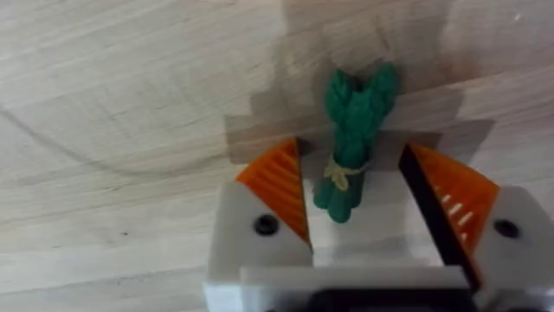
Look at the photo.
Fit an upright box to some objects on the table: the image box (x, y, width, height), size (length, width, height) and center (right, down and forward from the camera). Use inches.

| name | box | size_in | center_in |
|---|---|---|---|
| green toy asparagus bundle | [314, 63, 85, 160] | [3.5, 1.2, 0.9] | [1.4, -0.2, 6.6] |

